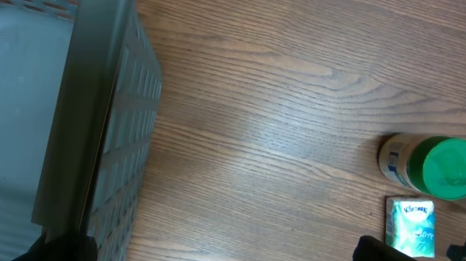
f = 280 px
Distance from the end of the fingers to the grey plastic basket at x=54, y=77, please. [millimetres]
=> From the end effector fingertips to the grey plastic basket it is 356 mm.
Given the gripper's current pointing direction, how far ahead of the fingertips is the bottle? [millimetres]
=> Along the tool axis, the bottle sits beyond the tool tip by 180 mm.
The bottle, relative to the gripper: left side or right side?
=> To line up with the bottle, the gripper must shift right.
